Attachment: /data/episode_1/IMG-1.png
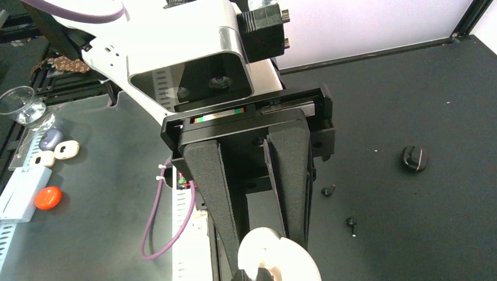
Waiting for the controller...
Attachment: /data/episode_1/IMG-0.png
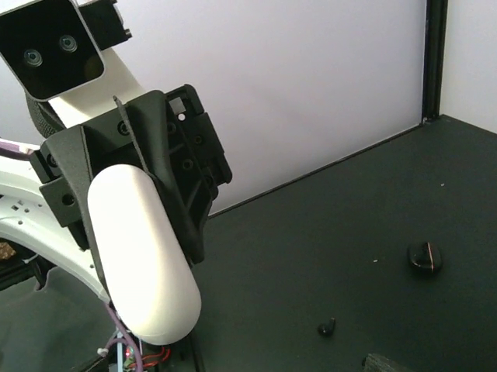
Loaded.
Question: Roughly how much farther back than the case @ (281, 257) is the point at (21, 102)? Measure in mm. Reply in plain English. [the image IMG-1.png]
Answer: The distance from the camera to the point at (21, 102) exceeds that to the case @ (281, 257) by 522 millimetres.

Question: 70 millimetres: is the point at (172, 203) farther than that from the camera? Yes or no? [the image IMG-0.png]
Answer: yes

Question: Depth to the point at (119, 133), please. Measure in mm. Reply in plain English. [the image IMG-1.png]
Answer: Relative to the camera, the point at (119, 133) sits at a depth of 632 millimetres.

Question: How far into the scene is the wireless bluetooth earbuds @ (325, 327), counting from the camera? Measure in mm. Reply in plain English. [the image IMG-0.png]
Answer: From where the picture was taken, the wireless bluetooth earbuds @ (325, 327) is about 472 millimetres away.

